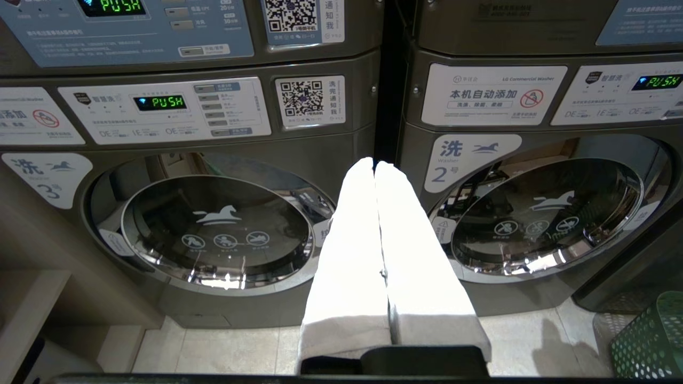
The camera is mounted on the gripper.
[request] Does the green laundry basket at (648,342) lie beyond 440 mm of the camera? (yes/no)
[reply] Yes.
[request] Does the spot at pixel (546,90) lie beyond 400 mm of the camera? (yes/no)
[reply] Yes.
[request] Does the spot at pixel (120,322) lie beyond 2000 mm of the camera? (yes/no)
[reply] No.
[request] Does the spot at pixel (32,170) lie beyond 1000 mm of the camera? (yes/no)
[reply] No.
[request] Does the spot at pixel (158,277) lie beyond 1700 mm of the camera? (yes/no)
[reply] No.
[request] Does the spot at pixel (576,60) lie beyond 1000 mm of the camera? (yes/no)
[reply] No.
